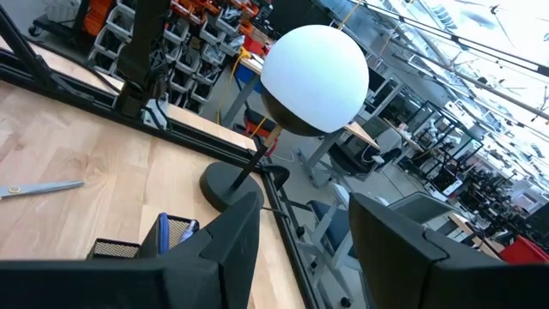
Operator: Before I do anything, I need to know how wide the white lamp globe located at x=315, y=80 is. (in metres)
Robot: My estimate is 0.186 metres.
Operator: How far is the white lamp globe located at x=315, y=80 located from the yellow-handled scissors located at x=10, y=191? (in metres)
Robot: Close to 0.446 metres.
